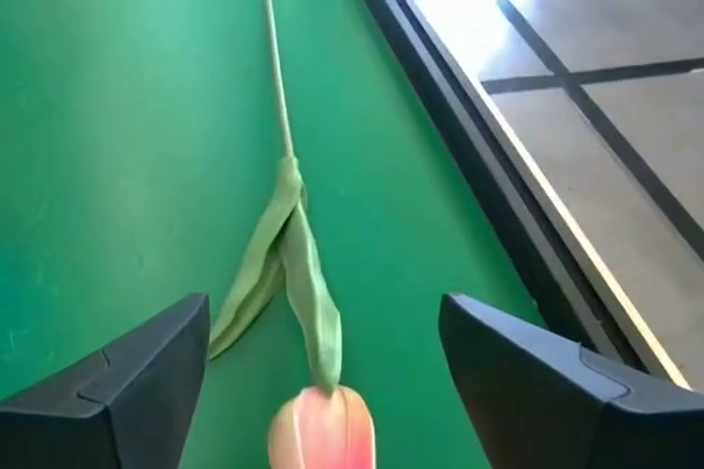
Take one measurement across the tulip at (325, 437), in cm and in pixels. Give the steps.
Physical size ≈ 3.2 cm
Edges: (268, 437), (374, 437)
Size in the image = 374 − 268 = 106 px
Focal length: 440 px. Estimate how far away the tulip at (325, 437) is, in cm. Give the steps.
Distance = focal length × physical size ÷ size in the image = 440 × 3.2 ÷ 106 = 13.3 cm
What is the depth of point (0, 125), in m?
0.237
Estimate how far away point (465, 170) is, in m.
0.216
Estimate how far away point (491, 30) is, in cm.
175.6
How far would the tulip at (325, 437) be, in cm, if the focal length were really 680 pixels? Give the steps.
Distance = focal length × physical size ÷ size in the image = 680 × 3.2 ÷ 106 = 20.5 cm
